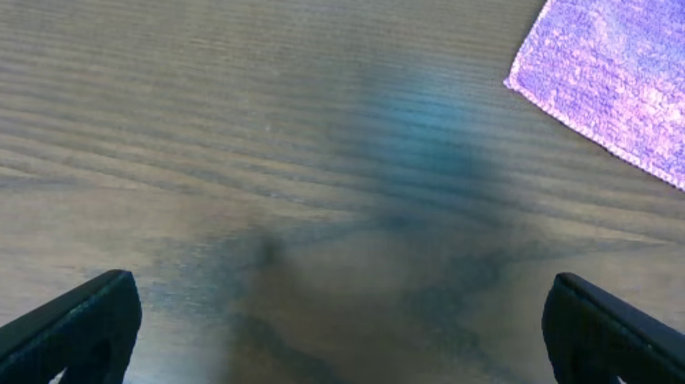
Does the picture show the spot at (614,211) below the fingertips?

no

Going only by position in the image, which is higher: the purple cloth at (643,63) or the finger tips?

the purple cloth at (643,63)

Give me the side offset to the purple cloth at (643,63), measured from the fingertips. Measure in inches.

6.2 inches to the right

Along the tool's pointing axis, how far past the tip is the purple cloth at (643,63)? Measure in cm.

15.0 centimetres

